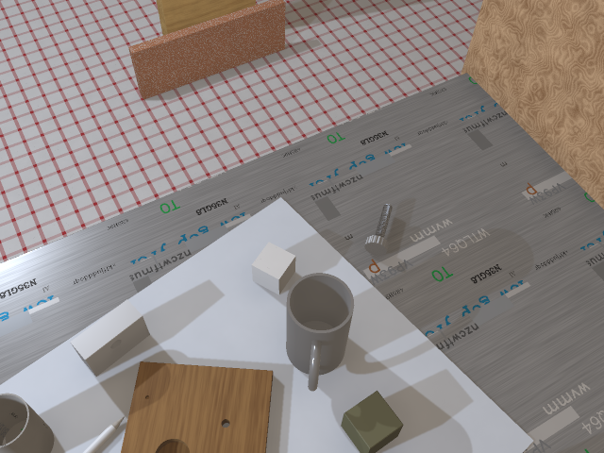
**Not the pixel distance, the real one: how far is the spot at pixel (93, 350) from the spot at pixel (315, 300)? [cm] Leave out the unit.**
24

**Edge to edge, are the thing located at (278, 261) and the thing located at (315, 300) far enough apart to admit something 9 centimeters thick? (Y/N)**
N

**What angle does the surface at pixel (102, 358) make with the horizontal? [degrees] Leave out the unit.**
90

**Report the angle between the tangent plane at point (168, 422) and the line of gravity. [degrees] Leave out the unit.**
90

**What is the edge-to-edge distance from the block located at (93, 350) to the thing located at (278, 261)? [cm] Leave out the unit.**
14

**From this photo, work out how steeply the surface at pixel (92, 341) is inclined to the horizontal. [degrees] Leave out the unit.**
0

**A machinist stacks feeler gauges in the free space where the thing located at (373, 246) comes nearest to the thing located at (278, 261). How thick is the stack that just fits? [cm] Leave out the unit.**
9

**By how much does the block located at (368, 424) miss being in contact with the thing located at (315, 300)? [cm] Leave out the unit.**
4

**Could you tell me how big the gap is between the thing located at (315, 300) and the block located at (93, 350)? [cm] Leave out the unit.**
16

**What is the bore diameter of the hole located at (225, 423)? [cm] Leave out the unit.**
1

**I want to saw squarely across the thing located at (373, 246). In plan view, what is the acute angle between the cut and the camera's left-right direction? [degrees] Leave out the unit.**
15

